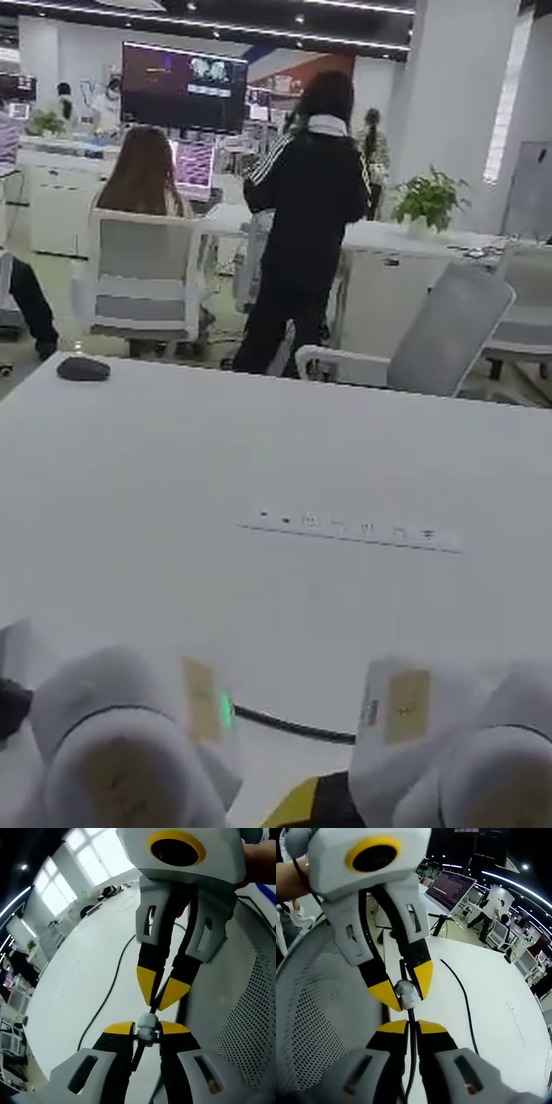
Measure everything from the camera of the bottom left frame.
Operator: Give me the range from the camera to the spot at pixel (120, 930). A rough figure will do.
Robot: 0.64 meters
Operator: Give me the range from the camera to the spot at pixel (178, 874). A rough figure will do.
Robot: 0.06 meters
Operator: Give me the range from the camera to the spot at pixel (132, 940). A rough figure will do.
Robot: 0.53 meters
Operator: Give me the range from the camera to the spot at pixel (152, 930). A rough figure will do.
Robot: 0.10 meters
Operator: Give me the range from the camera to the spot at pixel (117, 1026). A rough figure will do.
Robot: 0.09 meters
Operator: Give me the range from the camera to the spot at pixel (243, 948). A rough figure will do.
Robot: 0.27 meters
